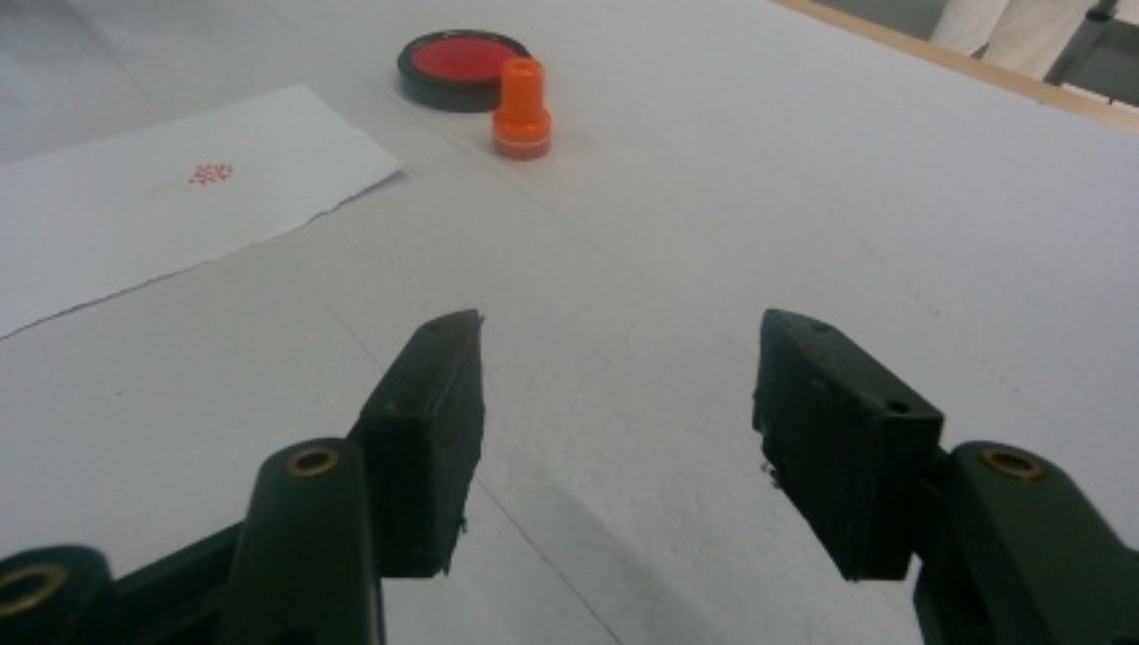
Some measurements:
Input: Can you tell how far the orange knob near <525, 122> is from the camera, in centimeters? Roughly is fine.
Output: 25
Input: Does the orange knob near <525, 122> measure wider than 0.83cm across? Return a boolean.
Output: True
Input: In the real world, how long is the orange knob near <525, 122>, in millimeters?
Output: 40
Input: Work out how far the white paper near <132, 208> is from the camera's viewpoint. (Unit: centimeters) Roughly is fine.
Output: 22
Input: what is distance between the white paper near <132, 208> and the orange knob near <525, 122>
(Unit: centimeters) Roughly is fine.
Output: 16
